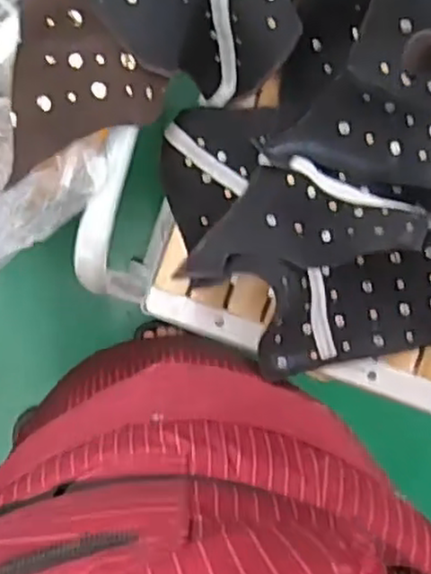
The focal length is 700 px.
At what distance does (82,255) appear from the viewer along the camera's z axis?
543mm

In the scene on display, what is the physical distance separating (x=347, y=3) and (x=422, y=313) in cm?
27.3

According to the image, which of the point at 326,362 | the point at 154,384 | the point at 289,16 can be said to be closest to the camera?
the point at 154,384

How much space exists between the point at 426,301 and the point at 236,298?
162 mm

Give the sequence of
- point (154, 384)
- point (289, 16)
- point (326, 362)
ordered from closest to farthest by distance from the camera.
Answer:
point (154, 384) < point (289, 16) < point (326, 362)

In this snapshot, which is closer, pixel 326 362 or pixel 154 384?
pixel 154 384

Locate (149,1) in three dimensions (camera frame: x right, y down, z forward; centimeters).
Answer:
(-4.8, -21.0, 49.5)

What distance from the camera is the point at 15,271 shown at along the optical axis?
3.790 ft

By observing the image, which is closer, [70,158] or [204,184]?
[70,158]

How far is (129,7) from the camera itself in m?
0.496

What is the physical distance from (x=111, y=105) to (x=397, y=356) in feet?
1.071

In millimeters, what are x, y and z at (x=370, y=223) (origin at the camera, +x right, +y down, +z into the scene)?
(121, -51, 566)

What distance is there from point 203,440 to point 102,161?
0.248 m

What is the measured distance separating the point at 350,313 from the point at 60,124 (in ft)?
0.968

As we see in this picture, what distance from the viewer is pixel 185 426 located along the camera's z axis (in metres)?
0.367

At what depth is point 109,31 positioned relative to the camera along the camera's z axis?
19.79 inches

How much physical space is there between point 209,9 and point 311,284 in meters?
0.243

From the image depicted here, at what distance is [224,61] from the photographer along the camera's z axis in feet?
1.917

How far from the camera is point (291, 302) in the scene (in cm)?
58.1

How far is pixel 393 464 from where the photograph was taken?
1154 millimetres

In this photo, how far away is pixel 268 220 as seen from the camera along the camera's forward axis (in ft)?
1.911

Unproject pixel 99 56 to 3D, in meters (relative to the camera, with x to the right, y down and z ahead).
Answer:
(-0.087, -0.173, 0.504)
